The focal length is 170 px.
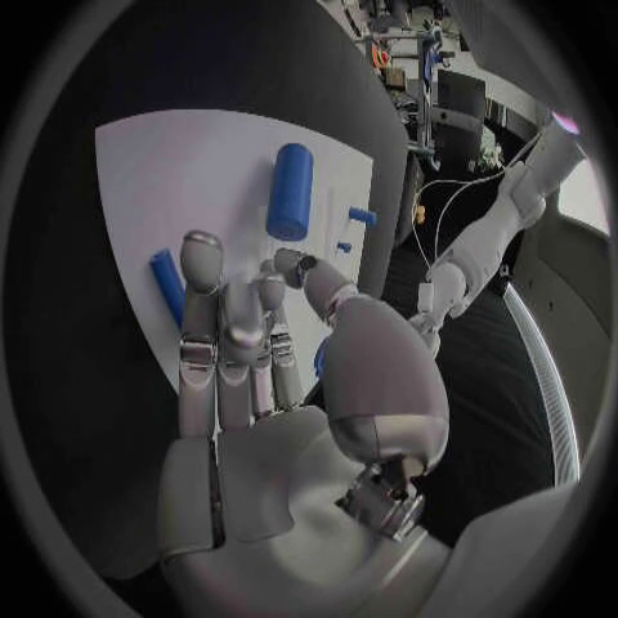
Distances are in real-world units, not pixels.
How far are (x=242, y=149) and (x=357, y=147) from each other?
212 millimetres

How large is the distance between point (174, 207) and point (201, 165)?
3.0 centimetres

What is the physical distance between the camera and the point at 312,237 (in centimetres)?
20.7

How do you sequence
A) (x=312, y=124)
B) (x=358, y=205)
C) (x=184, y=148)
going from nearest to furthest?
(x=184, y=148) → (x=312, y=124) → (x=358, y=205)

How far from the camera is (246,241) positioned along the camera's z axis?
0.468 feet

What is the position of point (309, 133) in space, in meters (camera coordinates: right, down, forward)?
(0.006, -0.152, 0.152)

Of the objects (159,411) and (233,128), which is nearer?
(233,128)

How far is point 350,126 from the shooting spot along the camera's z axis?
20.0 centimetres

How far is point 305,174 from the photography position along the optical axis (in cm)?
12.2

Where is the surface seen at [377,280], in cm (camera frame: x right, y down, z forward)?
(26.8, -8.3, 59.5)

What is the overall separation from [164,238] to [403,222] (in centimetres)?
158.8

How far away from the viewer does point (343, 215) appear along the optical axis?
25.1cm

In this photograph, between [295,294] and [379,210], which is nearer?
[295,294]

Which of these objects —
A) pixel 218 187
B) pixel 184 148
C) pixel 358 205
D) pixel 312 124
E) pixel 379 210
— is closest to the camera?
pixel 184 148

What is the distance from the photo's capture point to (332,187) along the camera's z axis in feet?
0.688

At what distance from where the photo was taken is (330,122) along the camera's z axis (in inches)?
6.65

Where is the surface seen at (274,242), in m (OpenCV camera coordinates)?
(-0.029, -0.052, 0.167)

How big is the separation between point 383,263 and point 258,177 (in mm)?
565

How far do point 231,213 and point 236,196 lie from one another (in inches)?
0.46

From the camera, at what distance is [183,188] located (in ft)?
0.289

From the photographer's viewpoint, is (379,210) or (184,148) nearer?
(184,148)

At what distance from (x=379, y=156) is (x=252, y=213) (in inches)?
13.09

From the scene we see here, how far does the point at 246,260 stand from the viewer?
0.149 metres
